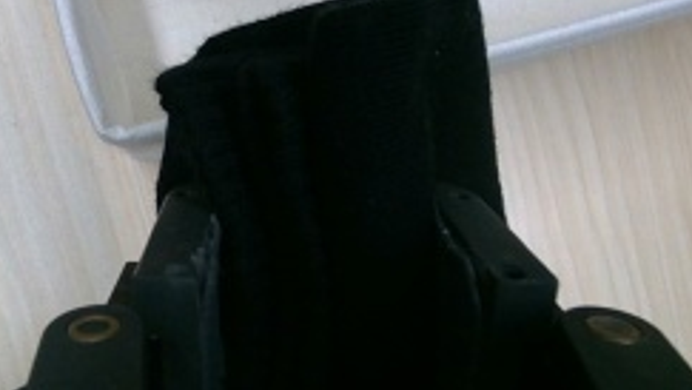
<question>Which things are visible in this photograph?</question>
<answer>A piece of fabric, the two jaws of a gripper, a pale rimmed container and a wooden surface are visible.</answer>
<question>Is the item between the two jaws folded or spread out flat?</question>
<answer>Folded</answer>
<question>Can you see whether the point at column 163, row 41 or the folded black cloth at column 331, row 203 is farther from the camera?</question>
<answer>The point at column 163, row 41</answer>
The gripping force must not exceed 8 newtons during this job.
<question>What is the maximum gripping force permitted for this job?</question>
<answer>The maximum permitted gripping force is 8 newtons.</answer>
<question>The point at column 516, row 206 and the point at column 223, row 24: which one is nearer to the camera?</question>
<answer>The point at column 223, row 24</answer>
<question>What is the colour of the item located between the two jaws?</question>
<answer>Black</answer>
